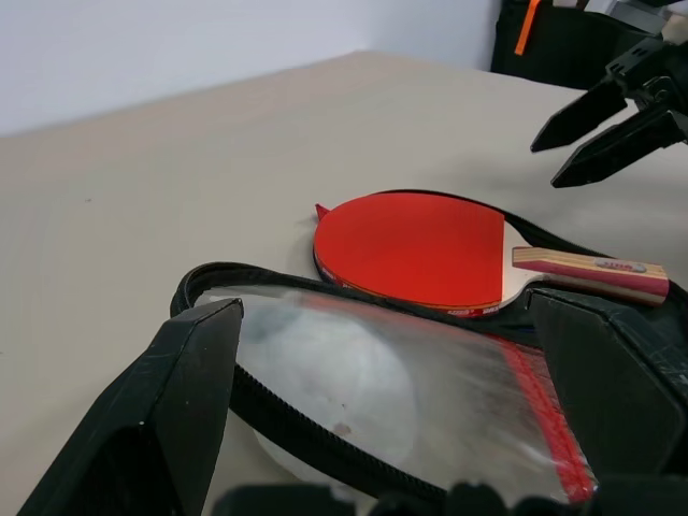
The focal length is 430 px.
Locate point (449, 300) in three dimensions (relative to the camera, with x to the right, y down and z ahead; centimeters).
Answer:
(6.7, 2.4, 27.2)

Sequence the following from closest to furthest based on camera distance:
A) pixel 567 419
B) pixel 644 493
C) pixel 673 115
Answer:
1. pixel 644 493
2. pixel 567 419
3. pixel 673 115

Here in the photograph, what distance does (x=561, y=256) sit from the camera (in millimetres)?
293

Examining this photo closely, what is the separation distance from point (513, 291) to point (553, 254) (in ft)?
0.157

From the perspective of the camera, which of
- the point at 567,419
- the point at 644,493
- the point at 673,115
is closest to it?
the point at 644,493

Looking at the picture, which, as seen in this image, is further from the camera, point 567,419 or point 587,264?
point 587,264

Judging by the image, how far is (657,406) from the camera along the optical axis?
0.062 meters

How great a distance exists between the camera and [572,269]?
0.927ft

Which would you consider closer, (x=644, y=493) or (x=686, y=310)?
(x=644, y=493)

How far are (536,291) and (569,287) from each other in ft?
0.703

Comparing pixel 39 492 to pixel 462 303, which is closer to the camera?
pixel 39 492

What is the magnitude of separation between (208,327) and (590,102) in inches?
12.69

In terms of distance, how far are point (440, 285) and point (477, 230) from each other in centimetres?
7.7

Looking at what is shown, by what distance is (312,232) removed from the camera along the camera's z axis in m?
0.356

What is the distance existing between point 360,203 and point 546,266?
0.154 meters

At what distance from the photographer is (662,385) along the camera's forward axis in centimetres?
6.2

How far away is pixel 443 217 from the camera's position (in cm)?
34.9

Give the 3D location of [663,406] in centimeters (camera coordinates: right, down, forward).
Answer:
(4.7, 2.1, 6.1)

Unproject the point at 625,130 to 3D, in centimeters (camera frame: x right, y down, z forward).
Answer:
(17.1, -8.2, 25.4)

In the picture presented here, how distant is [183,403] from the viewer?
6.8 centimetres

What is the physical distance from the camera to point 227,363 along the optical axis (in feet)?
0.298

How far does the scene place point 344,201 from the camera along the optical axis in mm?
393

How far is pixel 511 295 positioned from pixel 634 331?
0.211m
